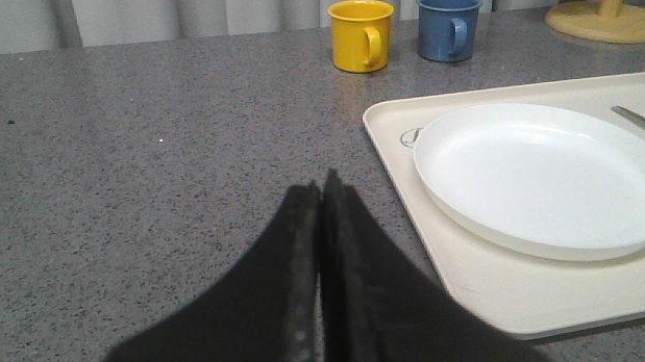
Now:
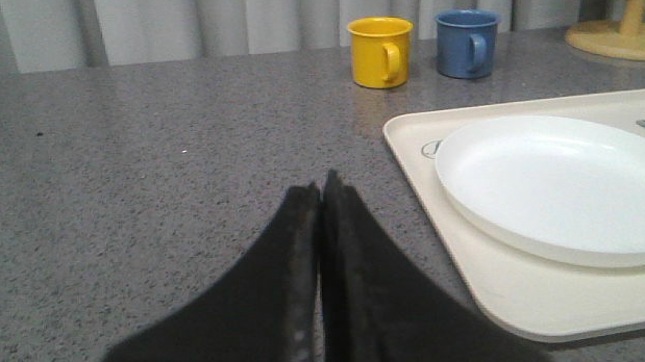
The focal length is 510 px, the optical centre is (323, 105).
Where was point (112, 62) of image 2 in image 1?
[85, 44]
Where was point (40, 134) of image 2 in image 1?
[11, 122]
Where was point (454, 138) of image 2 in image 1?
[433, 128]
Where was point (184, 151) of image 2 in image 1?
[161, 140]
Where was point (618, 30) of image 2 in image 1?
[598, 12]
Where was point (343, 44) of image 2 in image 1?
[323, 25]
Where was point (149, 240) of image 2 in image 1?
[125, 236]
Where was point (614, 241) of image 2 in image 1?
[587, 234]
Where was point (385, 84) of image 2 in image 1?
[365, 69]
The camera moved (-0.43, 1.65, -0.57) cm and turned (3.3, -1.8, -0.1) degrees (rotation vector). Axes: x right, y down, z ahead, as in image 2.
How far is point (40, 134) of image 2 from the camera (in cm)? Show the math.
Match in image 1: (11, 122)
Lens distortion: small
Corrected for the turn = (11, 122) rotated by (-3.3, 1.8, 0.1) degrees = (32, 150)
Disparity in y = 150 - 134 = 16 px
Pixels from centre = 150 - 105 = 45 px
Depth = (focal length * move down - pixels from centre * move ahead) / disparity = (510 * 1.65 - 45 * (-0.57)) / 16 = (841.5 - (-25.65)) / 16 = 867.15 / 16 = 54.2 cm
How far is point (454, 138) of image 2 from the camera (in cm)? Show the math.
Match in image 1: (433, 128)
Lens distortion: small
Corrected for the turn = (433, 128) rotated by (-3.3, 1.8, 0.1) degrees = (450, 158)
Disparity in y = 158 - 138 = 20 px
Pixels from centre = 158 - 105 = 53 px
Depth = (focal length * move down - pixels from centre * move ahead) / disparity = (510 * 1.65 - 53 * (-0.57)) / 20 = (841.5 - (-30.21)) / 20 = 871.71 / 20 = 43.6 cm
